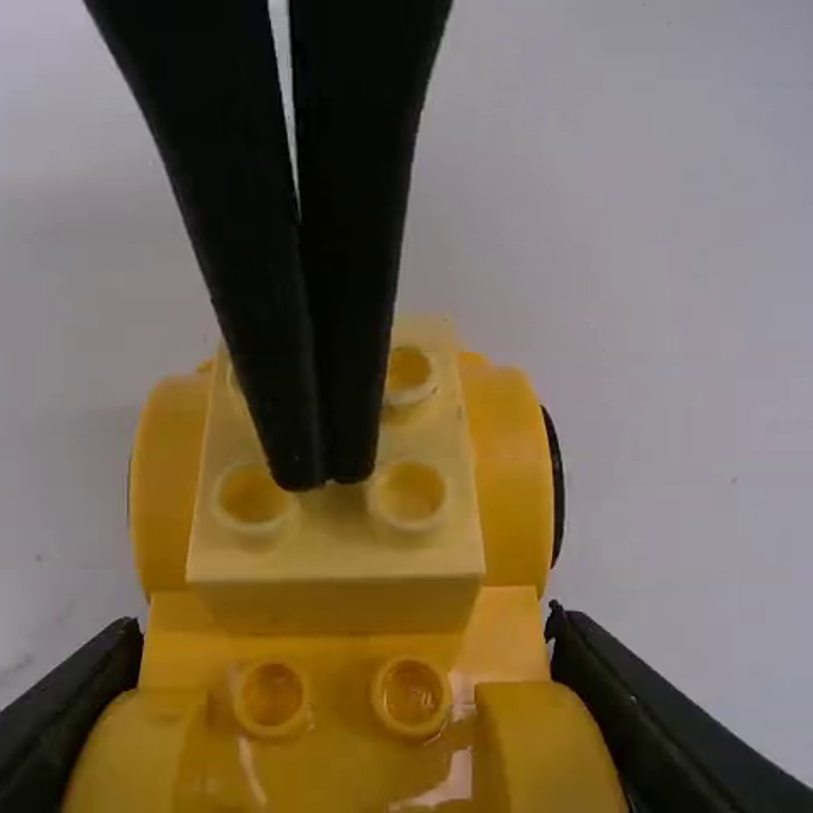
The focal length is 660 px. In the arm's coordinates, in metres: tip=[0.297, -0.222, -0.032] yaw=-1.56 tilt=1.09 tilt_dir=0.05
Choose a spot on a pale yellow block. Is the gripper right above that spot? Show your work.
Pale yellow block: at (336, 551)
Where the gripper would land: (349, 652)
Error right in the picture ≈ 0.001 m
Error up in the picture ≈ 0.003 m
Picture right, in the arm's axes = (cos(yaw), sin(yaw)) = (cos(-1.56), sin(-1.56)) = (0.011, -1.000)
Picture up, in the arm's axes = (-sin(yaw), cos(yaw)) = (1.000, 0.011)
Move = error right × picture right + error up × picture up = 0.001 × (0.011, -1.000) + 0.003 × (1.000, 0.011) = (0.003, -0.001) m
Goal = tip + move = (0.297, -0.222) + (0.003, -0.001) = (0.300, -0.223) m
Length of the move = √(0.003² + (-0.001)²) = 0.003 m
Lined up (within 0.02 m)? 0.003 < 0.02, so yes
